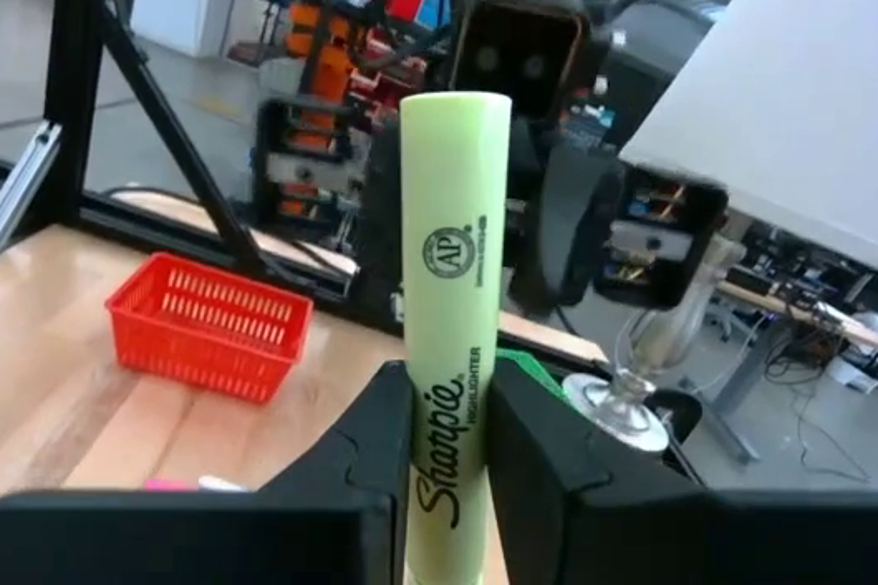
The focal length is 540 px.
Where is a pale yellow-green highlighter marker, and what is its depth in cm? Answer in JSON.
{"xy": [453, 121], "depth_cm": 8.0}
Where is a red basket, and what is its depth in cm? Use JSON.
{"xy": [227, 343], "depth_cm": 41.4}
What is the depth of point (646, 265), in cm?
22.6
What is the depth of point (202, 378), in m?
0.43
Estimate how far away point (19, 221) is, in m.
0.53
